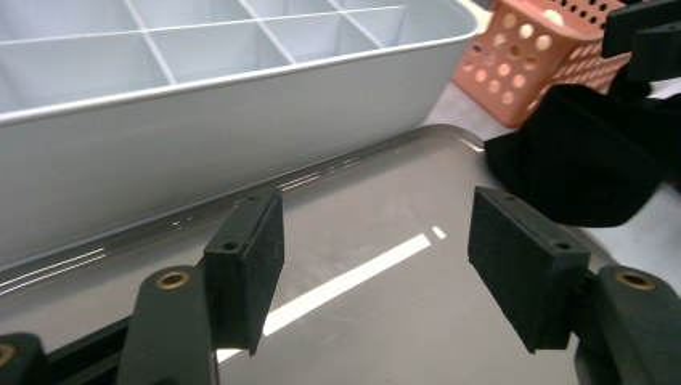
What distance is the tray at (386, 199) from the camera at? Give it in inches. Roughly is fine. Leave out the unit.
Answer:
8
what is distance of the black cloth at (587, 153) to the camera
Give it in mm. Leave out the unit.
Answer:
207
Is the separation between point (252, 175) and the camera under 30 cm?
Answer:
yes
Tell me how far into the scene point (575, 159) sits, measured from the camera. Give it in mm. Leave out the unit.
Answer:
211
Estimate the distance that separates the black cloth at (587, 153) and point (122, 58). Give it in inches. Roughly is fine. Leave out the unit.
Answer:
10
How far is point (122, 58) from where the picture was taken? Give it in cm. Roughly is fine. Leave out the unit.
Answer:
18
